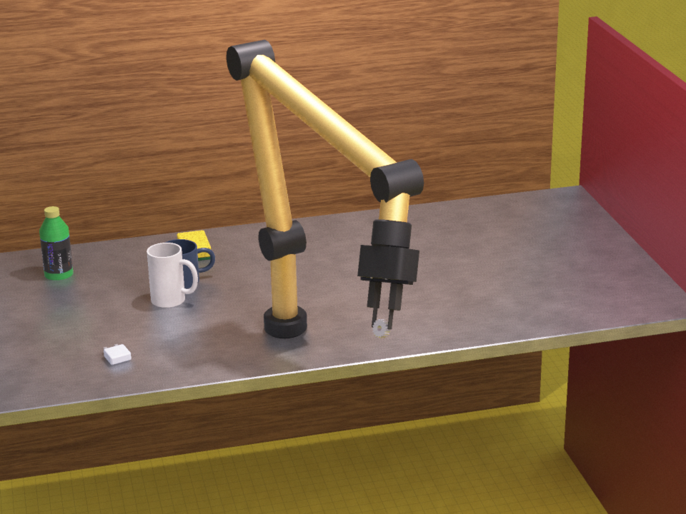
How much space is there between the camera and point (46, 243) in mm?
3114

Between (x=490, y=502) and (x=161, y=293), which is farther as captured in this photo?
(x=490, y=502)

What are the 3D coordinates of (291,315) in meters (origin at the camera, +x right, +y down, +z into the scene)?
(-0.100, 0.114, 2.907)

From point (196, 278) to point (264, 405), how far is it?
0.95 meters

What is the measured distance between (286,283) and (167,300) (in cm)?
29.2

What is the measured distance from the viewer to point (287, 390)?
388.9cm

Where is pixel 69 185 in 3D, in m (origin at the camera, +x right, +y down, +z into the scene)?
(-0.638, -0.166, 3.503)

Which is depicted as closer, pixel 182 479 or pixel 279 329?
pixel 279 329

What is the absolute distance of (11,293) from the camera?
3.10 m

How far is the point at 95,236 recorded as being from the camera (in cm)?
357.4

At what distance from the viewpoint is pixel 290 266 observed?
2.86 metres

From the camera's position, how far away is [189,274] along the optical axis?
10.156 feet

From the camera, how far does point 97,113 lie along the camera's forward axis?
135.56 inches

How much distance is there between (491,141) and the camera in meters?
3.72

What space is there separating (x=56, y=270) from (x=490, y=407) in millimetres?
1414

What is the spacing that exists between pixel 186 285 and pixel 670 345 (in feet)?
3.35

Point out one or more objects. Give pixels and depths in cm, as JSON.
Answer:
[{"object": "charger", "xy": [116, 354], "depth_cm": 283.0}, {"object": "gear", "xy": [381, 328], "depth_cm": 259.2}]
